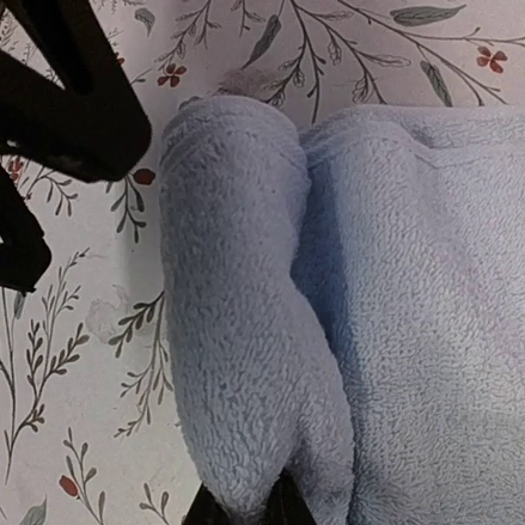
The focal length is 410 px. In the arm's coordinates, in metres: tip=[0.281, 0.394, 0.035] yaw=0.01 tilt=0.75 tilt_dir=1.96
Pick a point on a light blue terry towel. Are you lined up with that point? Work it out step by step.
Light blue terry towel: pixel (394, 286)
Where the gripper would land if lowered straight down: (248, 492)
Offset right in the image ≈ 0.039 m
Offset up in the image ≈ 0.054 m
Image right, in the arm's axes = (cos(yaw), sin(yaw)) = (cos(0.01), sin(0.01)) = (1.000, 0.010)
Image up, in the arm's axes = (-sin(yaw), cos(yaw)) = (-0.010, 1.000)
Move = offset right × image right + offset up × image up = 0.039 × (1.000, 0.010) + 0.054 × (-0.010, 1.000) = (0.038, 0.054) m
New position = tip + move = (0.281, 0.394) + (0.038, 0.054) = (0.319, 0.448) m
Length of the move = √(0.038² + 0.054²) = 0.066 m
Lined up (within 0.02 m)? 0.066 ≥ 0.02, so no
